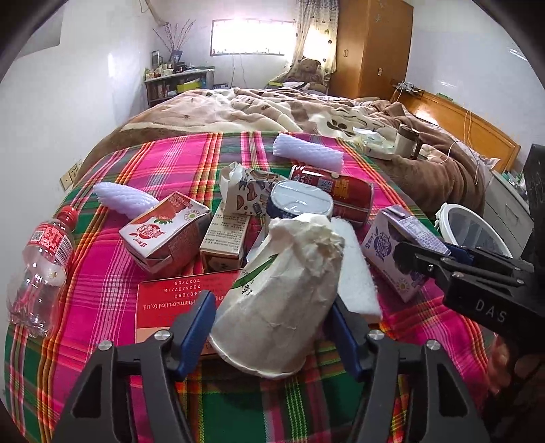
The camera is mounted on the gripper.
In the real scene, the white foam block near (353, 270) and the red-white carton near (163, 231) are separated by 14.9 cm, point to point.
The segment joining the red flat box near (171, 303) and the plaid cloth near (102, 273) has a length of 9.7 cm.
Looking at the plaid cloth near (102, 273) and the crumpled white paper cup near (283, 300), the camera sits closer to the crumpled white paper cup.
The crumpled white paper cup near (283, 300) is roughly 4.8 cm across.
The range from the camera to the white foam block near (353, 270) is 15.0 cm.
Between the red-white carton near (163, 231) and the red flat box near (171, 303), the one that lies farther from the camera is the red-white carton.
